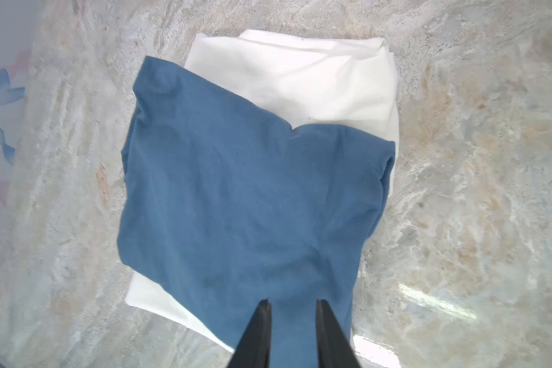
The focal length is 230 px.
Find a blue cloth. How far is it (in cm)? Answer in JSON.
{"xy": [253, 210], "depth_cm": 20.3}
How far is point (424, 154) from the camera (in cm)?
21.2
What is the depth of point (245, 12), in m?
0.264
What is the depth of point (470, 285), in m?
0.200
